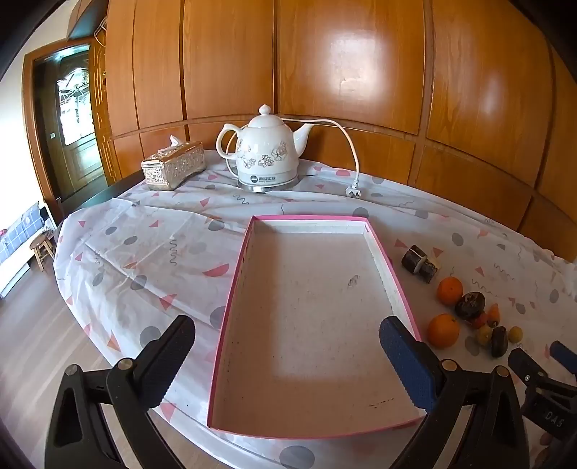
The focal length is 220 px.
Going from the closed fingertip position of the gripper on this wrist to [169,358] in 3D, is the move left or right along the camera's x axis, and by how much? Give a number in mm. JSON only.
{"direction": "left", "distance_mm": 47}

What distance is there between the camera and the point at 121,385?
47 millimetres

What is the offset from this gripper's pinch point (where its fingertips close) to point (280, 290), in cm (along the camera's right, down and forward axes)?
(-0.8, 1.4, 14.0)

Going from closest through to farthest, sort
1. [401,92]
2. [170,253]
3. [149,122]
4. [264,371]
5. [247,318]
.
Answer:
[264,371] < [247,318] < [170,253] < [401,92] < [149,122]

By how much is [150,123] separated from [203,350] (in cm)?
101.5

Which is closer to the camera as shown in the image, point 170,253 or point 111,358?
point 111,358

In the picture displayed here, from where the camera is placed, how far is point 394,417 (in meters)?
0.144

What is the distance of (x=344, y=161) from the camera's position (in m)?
0.545

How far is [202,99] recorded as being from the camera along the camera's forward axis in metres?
0.590

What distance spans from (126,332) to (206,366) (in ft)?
0.411

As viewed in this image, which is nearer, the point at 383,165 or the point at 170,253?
the point at 170,253

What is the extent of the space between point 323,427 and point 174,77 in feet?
3.317

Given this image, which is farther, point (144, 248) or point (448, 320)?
point (144, 248)

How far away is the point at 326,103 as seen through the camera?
0.468m

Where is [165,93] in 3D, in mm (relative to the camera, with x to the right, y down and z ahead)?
(-484, -626, 617)

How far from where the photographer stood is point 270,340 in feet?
0.713

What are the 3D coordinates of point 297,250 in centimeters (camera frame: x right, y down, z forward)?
(1.6, 0.0, 33.0)

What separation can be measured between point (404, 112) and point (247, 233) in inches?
18.22

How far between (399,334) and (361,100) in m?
0.547

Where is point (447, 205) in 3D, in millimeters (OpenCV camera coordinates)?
(408, -115, 447)

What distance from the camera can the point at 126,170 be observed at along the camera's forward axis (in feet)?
3.397

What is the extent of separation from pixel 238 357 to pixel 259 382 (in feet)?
0.114

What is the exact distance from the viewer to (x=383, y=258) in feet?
0.919

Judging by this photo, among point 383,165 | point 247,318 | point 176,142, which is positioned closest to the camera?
point 247,318

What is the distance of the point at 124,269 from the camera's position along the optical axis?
0.297 m

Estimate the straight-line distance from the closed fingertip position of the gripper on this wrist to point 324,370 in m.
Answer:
0.107

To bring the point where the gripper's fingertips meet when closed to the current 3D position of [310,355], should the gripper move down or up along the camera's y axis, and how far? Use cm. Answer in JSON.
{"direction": "down", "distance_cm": 6.9}
